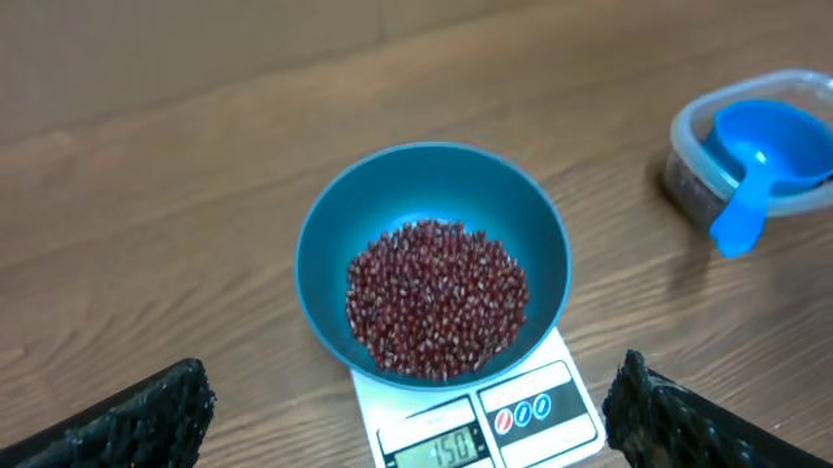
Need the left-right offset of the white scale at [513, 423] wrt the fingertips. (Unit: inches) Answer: 2.6 inches right.
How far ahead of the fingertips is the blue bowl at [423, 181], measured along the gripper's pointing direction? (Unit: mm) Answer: About 237 millimetres.
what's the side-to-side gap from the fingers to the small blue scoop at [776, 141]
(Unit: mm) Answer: 307 millimetres right.
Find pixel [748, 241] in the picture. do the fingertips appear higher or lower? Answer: Lower.
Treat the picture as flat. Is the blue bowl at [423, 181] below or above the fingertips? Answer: Above.
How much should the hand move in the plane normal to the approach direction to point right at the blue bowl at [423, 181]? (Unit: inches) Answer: 0.2 inches right; 1.3 inches down.
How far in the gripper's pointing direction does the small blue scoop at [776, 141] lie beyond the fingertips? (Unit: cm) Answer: About 28.7 centimetres.
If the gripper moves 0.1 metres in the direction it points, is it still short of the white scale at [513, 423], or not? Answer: Yes.
